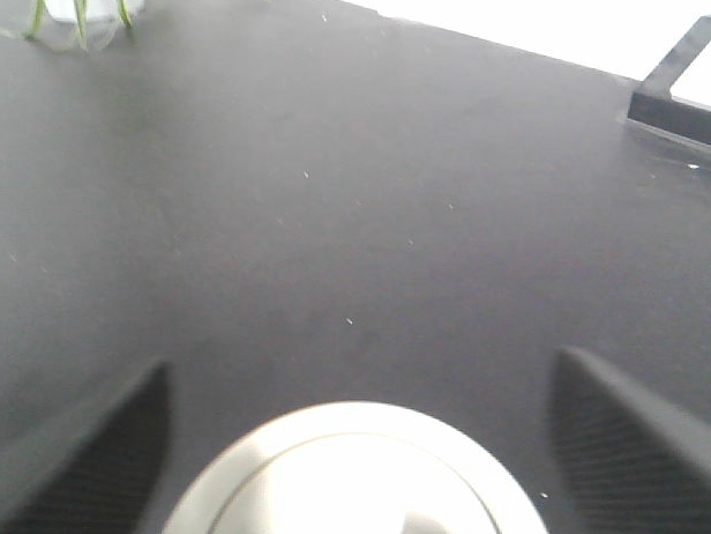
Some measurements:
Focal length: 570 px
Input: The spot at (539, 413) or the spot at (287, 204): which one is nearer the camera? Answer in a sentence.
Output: Between the spot at (539, 413) and the spot at (287, 204), the lens is nearest to the spot at (539, 413).
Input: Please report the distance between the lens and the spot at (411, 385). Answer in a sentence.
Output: The depth of the spot at (411, 385) is 251 millimeters.
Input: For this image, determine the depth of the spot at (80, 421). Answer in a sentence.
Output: The spot at (80, 421) lies at roughly 87 millimeters from the camera.
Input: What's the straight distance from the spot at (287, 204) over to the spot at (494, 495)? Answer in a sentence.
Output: The Euclidean distance from the spot at (287, 204) to the spot at (494, 495) measures 261 millimeters.
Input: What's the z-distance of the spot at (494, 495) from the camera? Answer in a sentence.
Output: Along the camera's viewing axis, the spot at (494, 495) is 167 millimeters out.
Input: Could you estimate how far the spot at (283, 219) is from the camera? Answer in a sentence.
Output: The camera is separated from the spot at (283, 219) by 372 millimeters.
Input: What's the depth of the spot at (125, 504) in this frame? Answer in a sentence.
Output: Along the camera's viewing axis, the spot at (125, 504) is 96 millimeters out.
